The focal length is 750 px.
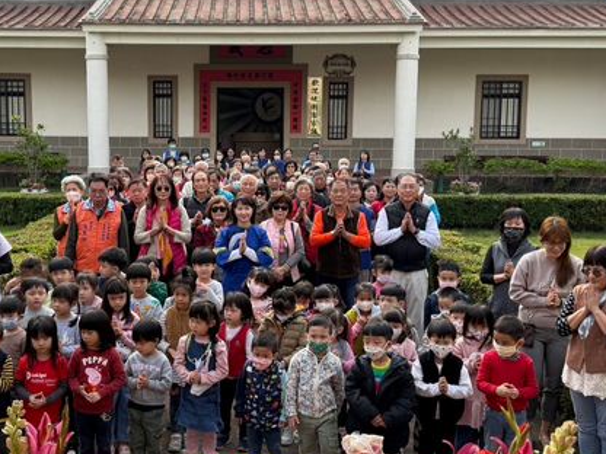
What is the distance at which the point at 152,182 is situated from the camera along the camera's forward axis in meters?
7.14

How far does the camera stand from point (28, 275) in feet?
21.7

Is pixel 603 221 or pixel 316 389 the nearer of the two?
pixel 316 389

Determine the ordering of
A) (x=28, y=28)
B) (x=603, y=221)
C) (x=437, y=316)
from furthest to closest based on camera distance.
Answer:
(x=28, y=28) > (x=603, y=221) > (x=437, y=316)

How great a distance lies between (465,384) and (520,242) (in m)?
1.78

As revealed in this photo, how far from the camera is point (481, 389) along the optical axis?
5097 mm

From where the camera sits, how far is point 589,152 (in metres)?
20.7

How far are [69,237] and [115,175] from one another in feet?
8.03

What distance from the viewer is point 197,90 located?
1994 cm

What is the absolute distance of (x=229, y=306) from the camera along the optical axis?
569cm

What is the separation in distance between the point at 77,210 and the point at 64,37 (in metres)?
12.3

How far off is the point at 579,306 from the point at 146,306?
313 cm

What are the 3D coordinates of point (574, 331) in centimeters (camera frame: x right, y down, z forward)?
(172, 66, 504)

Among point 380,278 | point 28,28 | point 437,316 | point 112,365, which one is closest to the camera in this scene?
point 112,365

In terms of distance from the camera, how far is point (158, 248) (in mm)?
7144

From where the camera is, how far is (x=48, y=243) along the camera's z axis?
910 cm

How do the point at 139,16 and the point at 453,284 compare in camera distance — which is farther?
the point at 139,16

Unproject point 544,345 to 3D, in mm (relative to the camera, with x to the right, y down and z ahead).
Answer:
(1783, 880, 5865)

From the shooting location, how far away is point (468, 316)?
5.69m

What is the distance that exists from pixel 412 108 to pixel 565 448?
16.0m

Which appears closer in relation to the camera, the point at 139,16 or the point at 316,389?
the point at 316,389

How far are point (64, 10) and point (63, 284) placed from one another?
1570 centimetres

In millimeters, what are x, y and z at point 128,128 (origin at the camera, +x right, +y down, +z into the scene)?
(-4729, -2672, 19940)
